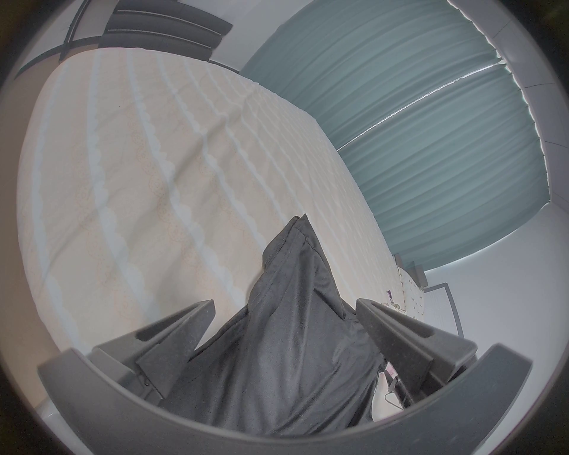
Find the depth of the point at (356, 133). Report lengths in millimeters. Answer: Estimated at 1231 mm.
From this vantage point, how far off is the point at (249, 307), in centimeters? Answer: Roughly 15.6 cm from the viewpoint.
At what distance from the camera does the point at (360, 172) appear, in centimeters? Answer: Maybe 137.6 cm.
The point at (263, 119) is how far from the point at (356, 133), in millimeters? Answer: The distance is about 1275 mm.
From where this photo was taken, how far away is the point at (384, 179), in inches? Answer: Estimated at 50.7 in.
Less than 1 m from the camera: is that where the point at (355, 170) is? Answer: no
